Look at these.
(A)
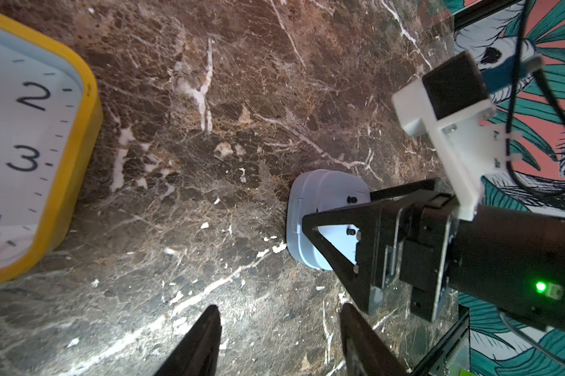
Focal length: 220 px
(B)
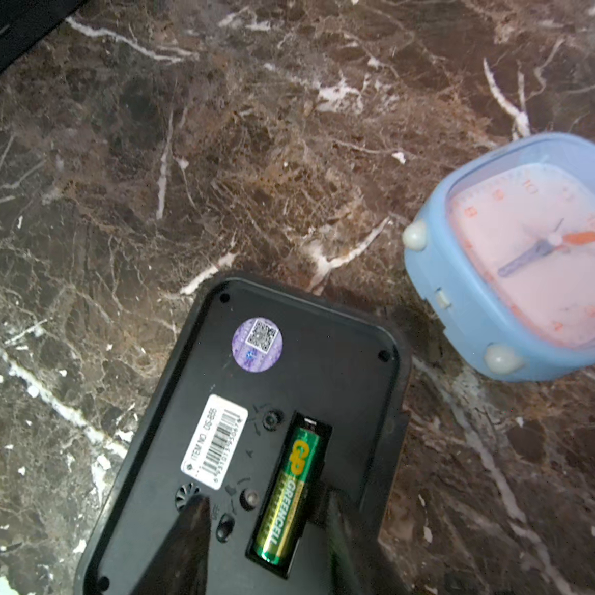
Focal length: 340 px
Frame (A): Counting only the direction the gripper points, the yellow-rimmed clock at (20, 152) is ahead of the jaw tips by 29 mm.
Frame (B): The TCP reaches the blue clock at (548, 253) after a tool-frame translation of 118 mm to the right, 45 mm up and 78 mm forward.
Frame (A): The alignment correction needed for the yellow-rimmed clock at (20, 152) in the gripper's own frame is 111 mm to the left and 59 mm up.
